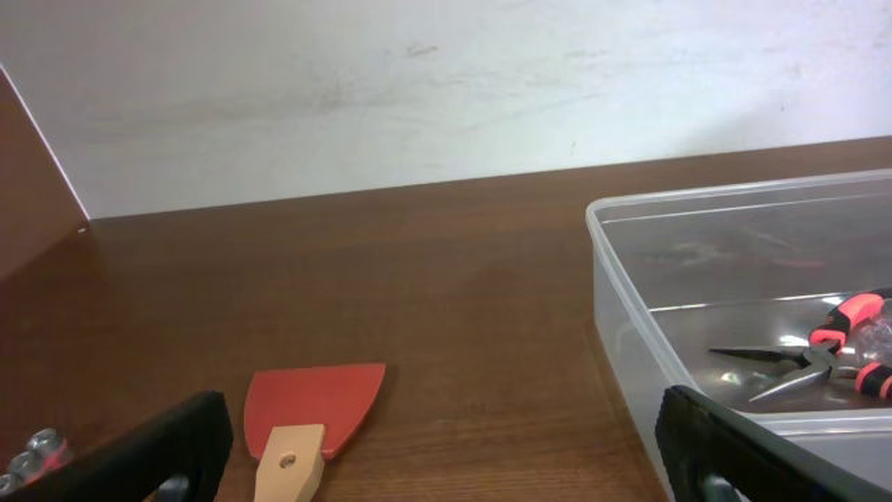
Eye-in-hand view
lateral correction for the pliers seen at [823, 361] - right
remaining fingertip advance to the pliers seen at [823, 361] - 15.0 cm
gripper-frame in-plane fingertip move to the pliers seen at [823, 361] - right by 23.4 cm, down by 11.1 cm
